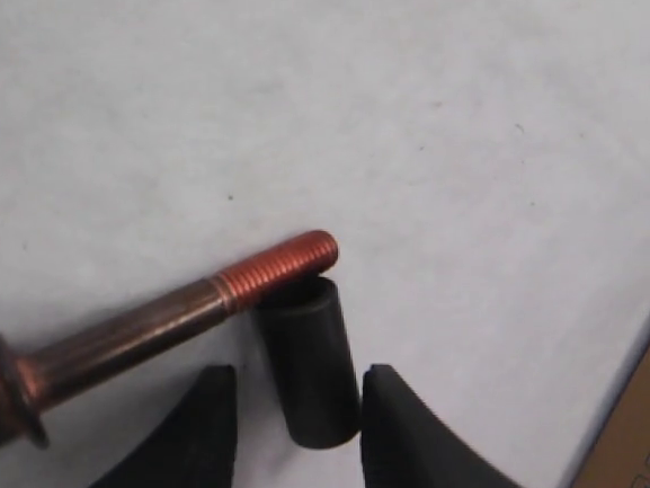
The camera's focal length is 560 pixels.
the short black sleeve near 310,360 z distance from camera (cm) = 11.5
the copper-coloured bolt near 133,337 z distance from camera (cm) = 10.1
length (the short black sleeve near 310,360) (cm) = 3.7
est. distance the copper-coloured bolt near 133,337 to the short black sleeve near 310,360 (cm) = 3.6
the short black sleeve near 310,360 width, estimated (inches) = 0.7
